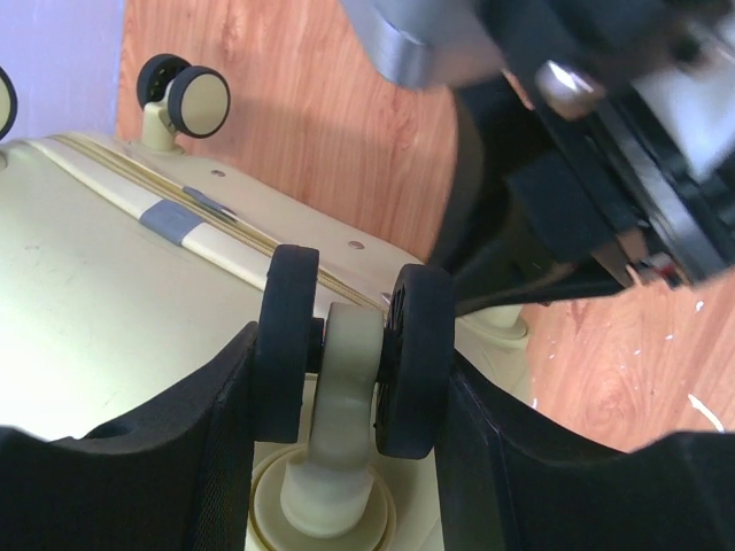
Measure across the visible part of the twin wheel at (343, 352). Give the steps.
Physical size ≈ 4.5 cm
Edges: (256, 340), (450, 367)
Size in pixels = sqrt((450 - 256)^2 + (367 - 340)^2) = 196 px
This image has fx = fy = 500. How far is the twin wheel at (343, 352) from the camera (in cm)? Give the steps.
Depth = focal length * physical size / size in pixels = 500 * 4.5 / 196 = 11.5 cm
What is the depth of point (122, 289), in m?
0.21
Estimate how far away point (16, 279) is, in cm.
21.7
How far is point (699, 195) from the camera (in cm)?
9.0
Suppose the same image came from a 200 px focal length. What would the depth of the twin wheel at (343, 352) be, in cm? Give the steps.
Depth = focal length * physical size / size in pixels = 200 * 4.5 / 196 = 4.6 cm
